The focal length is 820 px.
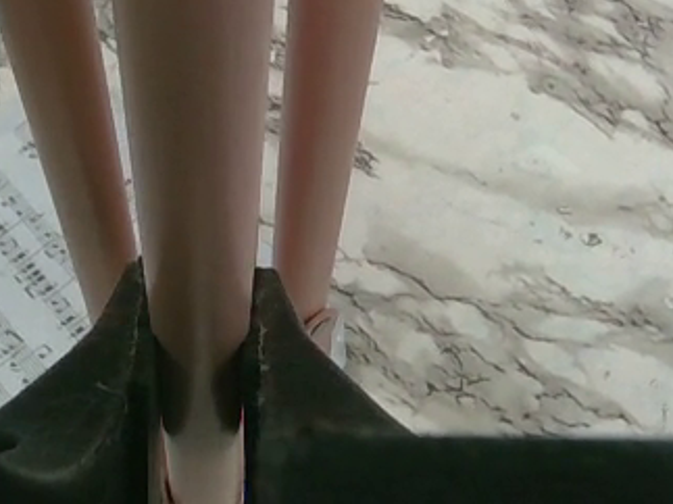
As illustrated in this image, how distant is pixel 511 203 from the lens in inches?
15.44

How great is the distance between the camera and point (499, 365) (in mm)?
353

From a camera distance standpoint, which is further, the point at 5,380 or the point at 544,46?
the point at 544,46

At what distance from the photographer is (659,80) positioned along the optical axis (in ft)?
1.43

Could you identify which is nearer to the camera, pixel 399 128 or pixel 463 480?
pixel 463 480

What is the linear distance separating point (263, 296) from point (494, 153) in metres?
0.30

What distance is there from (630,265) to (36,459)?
1.145 feet

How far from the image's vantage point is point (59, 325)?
34.5 centimetres

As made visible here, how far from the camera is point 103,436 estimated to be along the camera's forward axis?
7.5 centimetres

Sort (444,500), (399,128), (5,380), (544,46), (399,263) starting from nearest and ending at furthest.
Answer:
1. (444,500)
2. (5,380)
3. (399,263)
4. (399,128)
5. (544,46)

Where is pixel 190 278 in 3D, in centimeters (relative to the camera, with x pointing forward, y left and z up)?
(10.4, 1.9, -0.3)

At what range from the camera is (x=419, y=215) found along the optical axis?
0.39 meters

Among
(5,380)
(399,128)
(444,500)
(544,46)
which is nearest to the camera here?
(444,500)

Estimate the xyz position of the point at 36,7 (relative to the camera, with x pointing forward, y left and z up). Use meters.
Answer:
(0.105, 0.041, 0.033)

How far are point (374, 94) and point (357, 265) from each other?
10.0cm

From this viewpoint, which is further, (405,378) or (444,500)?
(405,378)

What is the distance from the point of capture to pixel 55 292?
35.2 cm

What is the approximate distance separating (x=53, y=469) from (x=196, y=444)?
6.8 cm

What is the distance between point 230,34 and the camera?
82 mm

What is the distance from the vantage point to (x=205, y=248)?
3.99 inches

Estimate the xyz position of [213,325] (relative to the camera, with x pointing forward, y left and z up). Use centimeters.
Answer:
(11.0, 1.7, -1.0)

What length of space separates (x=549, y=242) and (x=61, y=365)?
1.031ft

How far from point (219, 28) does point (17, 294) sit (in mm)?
302
